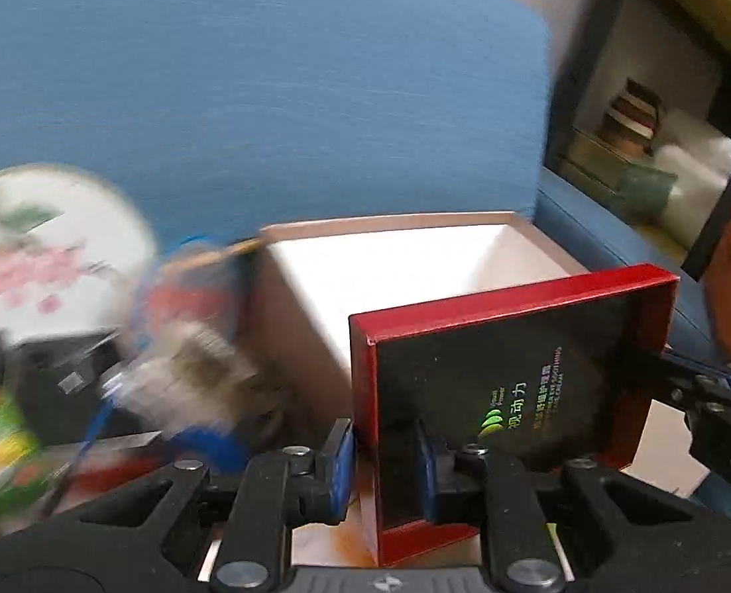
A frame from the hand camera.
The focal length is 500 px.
Please tell me the depth of the round floral fan as seen from the camera.
Answer: Approx. 28.5 cm.
Who's farther from the camera here, the spot at pixel (483, 409) or the spot at pixel (26, 375)?
Answer: The spot at pixel (26, 375).
Can you see a blue partition?
Answer: Yep.
From where this photo was taken, how far away is the open white storage box seen at (393, 274)?
Answer: Approx. 44.3 cm.
how far the spot at pixel (211, 141) from the spot at pixel (230, 396)
Answer: Approx. 17.8 cm.
Where in the image do you see a red-edged black box, and how far from the camera (in centimetres)?
Answer: (500, 386), 15.2 cm
